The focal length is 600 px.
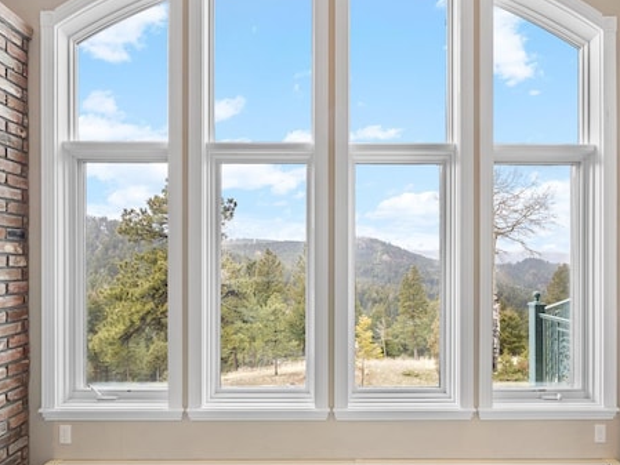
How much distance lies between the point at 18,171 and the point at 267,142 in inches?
51.1

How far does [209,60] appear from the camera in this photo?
10.7ft

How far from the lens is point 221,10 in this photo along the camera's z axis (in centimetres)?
332

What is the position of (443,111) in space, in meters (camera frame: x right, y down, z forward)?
(0.74, -0.67, 3.27)

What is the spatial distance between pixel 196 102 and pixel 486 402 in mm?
2210

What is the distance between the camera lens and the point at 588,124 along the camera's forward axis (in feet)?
10.8

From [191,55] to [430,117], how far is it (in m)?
1.33

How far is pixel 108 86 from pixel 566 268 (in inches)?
109

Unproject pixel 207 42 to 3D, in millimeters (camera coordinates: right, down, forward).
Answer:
(-554, -1035, 3256)

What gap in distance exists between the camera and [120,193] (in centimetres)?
334

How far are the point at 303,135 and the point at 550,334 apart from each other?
177cm

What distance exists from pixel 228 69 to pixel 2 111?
116 cm

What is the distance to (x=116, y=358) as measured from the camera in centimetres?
333

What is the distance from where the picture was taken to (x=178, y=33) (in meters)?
3.18

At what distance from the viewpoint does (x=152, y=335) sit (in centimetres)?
333

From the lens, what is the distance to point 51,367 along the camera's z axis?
3.18m

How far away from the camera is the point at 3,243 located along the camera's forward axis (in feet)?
9.80

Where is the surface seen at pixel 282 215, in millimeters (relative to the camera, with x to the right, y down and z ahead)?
(-151, -92, 3295)
